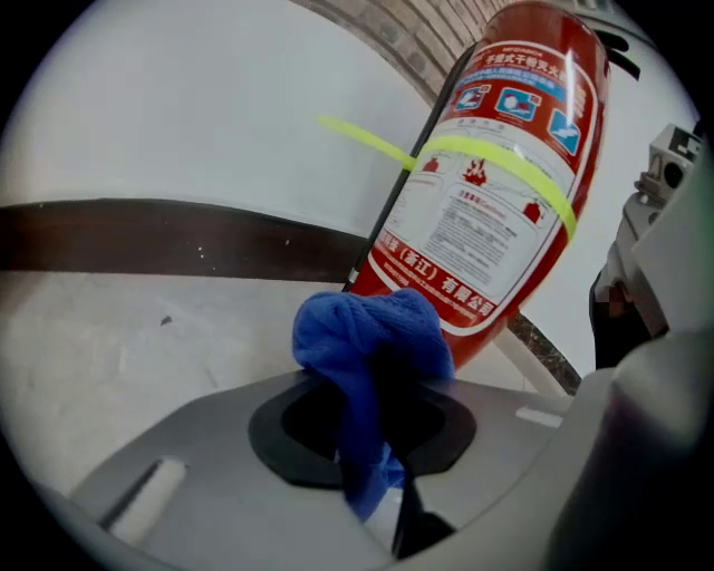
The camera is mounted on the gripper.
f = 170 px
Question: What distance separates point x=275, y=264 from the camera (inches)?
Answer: about 8.6 in

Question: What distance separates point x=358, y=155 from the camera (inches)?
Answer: about 7.8 in

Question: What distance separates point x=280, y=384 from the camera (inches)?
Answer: about 2.8 in

